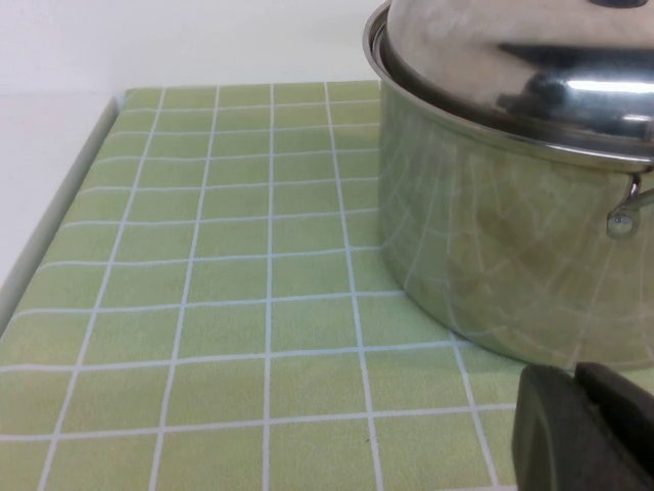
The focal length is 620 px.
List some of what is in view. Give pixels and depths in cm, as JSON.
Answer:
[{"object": "pot", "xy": [511, 247], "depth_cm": 26.0}]

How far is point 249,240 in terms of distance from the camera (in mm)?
381

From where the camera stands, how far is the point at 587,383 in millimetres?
101

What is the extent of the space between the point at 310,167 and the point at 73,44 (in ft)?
0.831

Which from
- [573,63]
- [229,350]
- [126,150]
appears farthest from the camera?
[126,150]

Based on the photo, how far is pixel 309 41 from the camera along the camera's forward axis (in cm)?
53.0

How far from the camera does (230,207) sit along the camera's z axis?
410 millimetres

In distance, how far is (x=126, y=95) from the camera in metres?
0.551

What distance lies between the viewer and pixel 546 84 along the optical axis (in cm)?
22.6

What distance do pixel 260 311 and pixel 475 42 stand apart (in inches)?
6.79

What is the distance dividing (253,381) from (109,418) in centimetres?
6.7

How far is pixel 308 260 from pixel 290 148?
0.430 ft

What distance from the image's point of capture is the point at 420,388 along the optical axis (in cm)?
29.0

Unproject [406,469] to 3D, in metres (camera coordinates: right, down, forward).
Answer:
(0.035, 0.090, 0.258)

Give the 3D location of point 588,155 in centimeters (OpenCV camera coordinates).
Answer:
(9.2, -3.4, 21.5)

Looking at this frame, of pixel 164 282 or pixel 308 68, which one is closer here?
pixel 164 282

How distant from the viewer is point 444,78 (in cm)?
25.1
